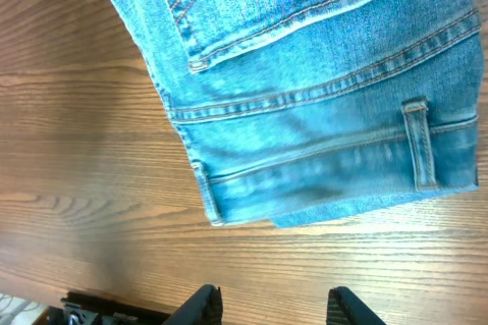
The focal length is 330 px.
Prompt: What's the lateral misalignment of the denim at 318,90 relative to the jaws in mm? Roughly is fine.
Response: right: 33

Prompt: The stitched back pocket at 227,26: how far in front of the fingers, along the direction the hand points in mm? Roughly is fine. Leave out the unit.
Response: 198

Prompt: Does reaching the stitched back pocket at 227,26 mean moving the hand left or right?
Response: left

Prompt: How far must the end effector move forward until its tips are level with the denim at 318,90 in mm? Roughly is fine. Leave out the unit.
Response: 188

Prompt: For the denim at 318,90, give the up-or-down offset from the gripper's boresight in the wrist image. Use mm. Roughly is fine.
Response: up: 30

Prompt: Based on the wrist camera, what up or down move of the end effector aligns it with the stitched back pocket at 227,26 in mm? Roughly is fine.
Response: up: 74

